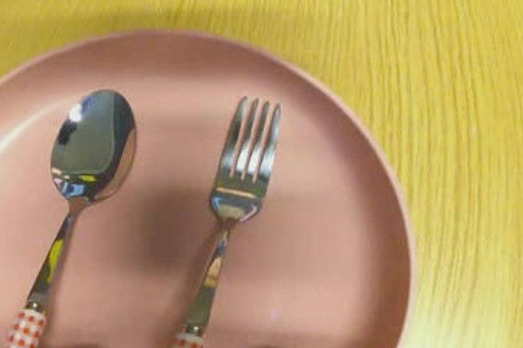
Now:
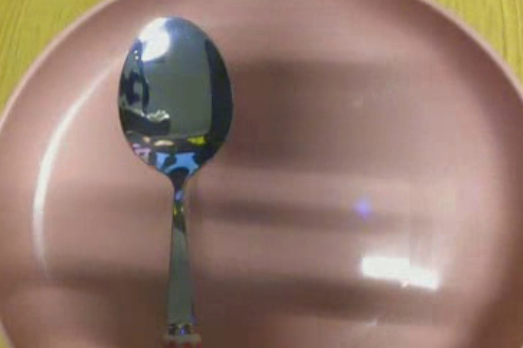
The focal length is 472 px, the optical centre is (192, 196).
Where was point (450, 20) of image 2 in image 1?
[315, 89]
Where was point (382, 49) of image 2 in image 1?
[258, 117]
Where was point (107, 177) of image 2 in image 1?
[12, 220]
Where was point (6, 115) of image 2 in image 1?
out of view
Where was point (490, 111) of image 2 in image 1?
[351, 165]
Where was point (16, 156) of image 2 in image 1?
out of view
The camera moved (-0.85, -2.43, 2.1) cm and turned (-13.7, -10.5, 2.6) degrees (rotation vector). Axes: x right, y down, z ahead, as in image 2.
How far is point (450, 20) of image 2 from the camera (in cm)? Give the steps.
Match in image 1: (315, 89)
Lens distortion: too large to triangulate
Depth by eye ≈ 12.4 cm
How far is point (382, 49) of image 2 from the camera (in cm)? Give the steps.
Match in image 1: (258, 117)
Lens distortion: too large to triangulate
Depth by eye ≈ 15.0 cm
